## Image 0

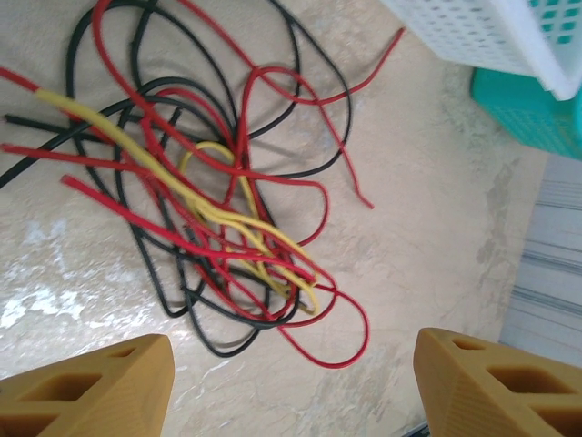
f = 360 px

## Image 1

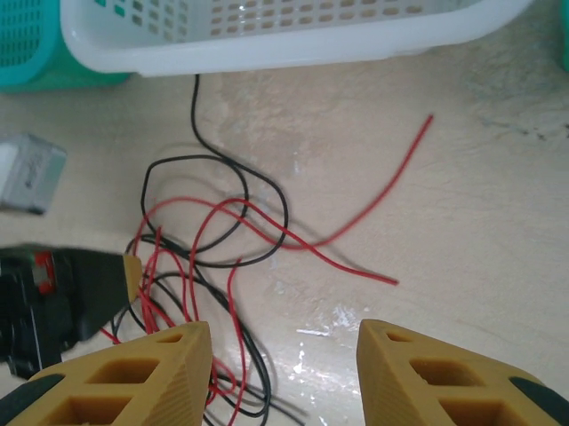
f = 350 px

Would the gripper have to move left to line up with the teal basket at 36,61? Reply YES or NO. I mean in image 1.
YES
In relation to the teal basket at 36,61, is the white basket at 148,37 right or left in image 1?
right
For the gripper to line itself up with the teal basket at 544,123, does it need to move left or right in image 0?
right
